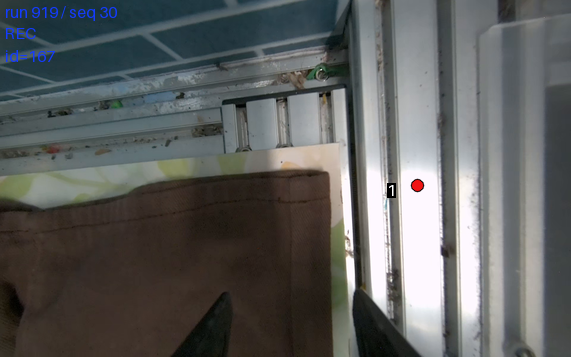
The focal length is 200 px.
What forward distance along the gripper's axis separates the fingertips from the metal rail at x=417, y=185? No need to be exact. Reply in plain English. 4cm in the pointing direction.
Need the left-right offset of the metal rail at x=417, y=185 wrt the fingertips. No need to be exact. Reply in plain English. Looks like 7cm right.
